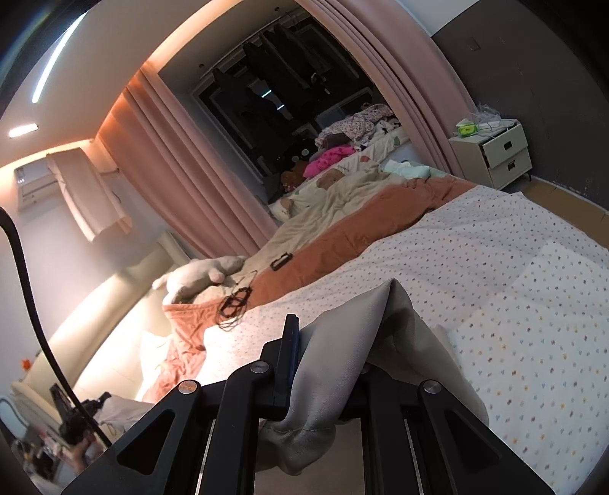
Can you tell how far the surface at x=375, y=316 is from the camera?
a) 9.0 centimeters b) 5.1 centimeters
a)
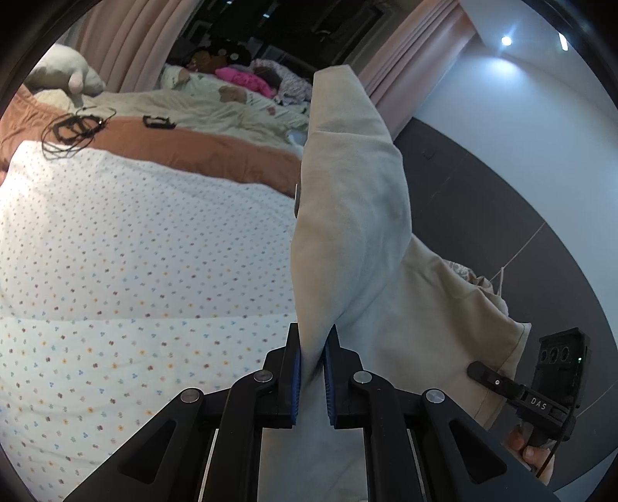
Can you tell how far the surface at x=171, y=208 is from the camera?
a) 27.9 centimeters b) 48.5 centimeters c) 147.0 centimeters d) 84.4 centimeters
b)
